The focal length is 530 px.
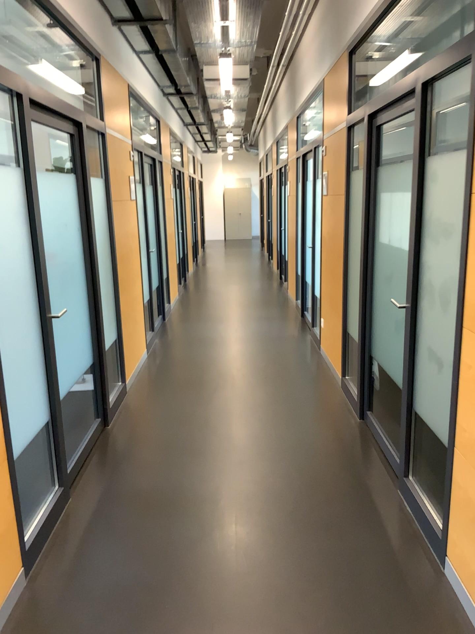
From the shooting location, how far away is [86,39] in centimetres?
359

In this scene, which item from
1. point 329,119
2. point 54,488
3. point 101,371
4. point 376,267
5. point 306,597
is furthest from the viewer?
point 329,119

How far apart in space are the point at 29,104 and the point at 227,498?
2234mm

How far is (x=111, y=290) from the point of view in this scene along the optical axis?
3969 mm

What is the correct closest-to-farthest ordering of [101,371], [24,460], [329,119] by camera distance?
[24,460]
[101,371]
[329,119]

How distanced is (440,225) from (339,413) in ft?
6.42

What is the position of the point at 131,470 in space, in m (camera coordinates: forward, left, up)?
(3.14, 0.63, -0.95)

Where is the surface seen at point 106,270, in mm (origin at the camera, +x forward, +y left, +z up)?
(3879, 954, 294)

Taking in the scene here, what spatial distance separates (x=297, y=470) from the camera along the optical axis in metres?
3.09

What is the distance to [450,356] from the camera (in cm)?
222

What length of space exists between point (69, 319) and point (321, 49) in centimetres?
332

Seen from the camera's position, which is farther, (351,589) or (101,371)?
(101,371)

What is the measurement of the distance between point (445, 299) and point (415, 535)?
112cm

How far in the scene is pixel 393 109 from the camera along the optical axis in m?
2.82

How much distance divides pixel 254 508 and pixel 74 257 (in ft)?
5.80

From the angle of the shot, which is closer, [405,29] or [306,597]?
[306,597]

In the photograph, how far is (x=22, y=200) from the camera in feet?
7.58

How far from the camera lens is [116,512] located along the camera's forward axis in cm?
272

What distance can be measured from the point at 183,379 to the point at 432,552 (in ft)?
9.03

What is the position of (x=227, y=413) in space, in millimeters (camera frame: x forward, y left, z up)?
(3938, 66, -770)

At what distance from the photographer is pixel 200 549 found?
7.97 ft

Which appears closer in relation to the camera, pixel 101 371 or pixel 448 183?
pixel 448 183

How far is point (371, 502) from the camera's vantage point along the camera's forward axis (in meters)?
2.75
